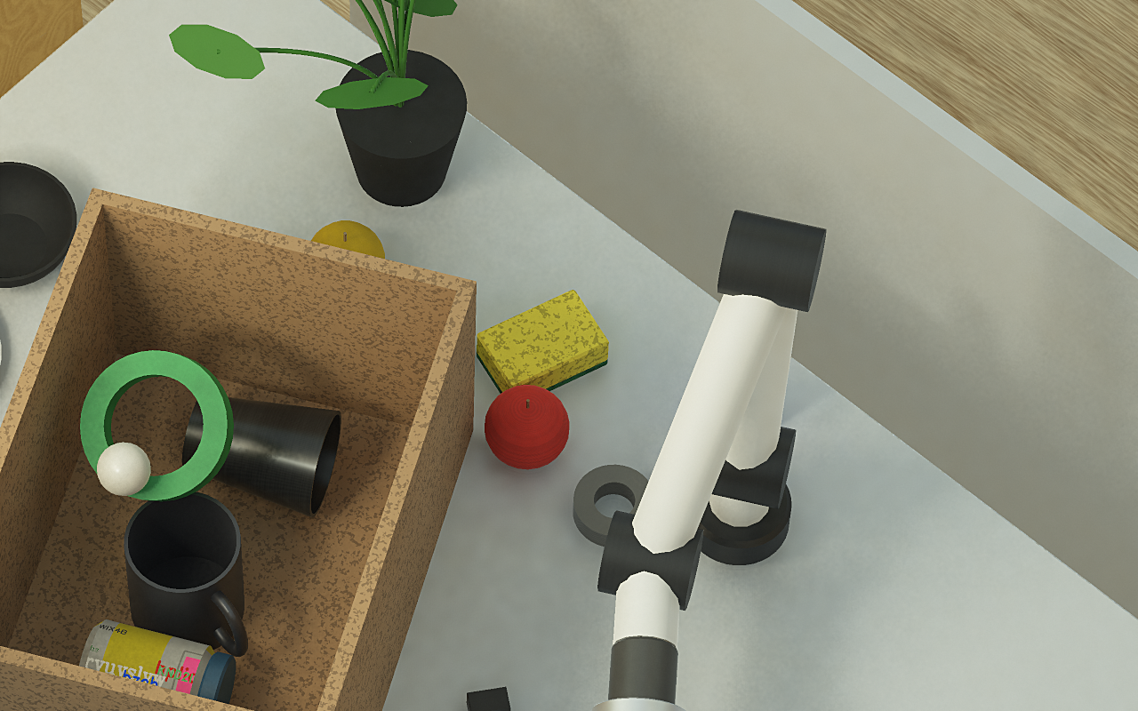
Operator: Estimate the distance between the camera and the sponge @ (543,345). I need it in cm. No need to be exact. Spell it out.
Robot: Three hundred eighty-six centimetres.
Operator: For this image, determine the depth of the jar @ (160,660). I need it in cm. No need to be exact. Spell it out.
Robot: Three hundred sixty-six centimetres.
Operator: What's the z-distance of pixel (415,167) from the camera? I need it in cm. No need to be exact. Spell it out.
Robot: Three hundred eighty-nine centimetres.
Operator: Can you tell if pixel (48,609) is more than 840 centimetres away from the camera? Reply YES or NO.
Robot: NO.
